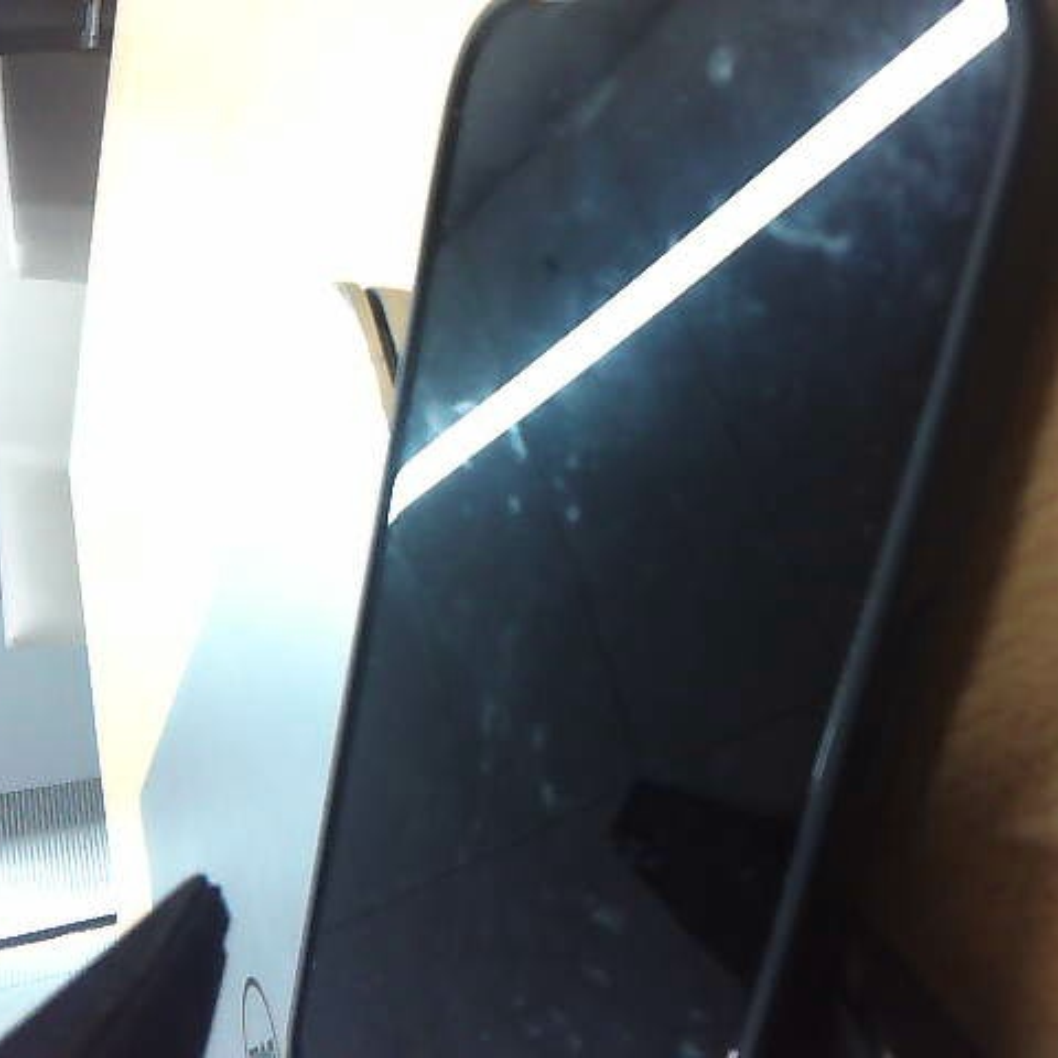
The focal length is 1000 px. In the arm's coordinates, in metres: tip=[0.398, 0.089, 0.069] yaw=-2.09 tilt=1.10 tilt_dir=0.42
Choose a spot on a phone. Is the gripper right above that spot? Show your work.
Phone: pixel (739, 236)
Where the gripper would land: (613, 896)
Gap right in the image ≈ 0.015 m
Gap up in the image ≈ 0.064 m
Image right, in the arm's axes = (cos(yaw), sin(yaw)) = (cos(-2.09), sin(-2.09)) = (-0.496, -0.868)
Image up, in the arm's axes = (-sin(yaw), cos(yaw)) = (0.868, -0.496)
Move = gap right × image right + gap up × image up = 0.015 × (-0.496, -0.868) + 0.064 × (0.868, -0.496) = (0.048, -0.045) m
New position = tip + move = (0.398, 0.089) + (0.048, -0.045) = (0.446, 0.044) m
Length of the move = √(0.048² + (-0.045)²) = 0.066 m
Lined up (within 0.02 m)? 0.066 ≥ 0.02, so no
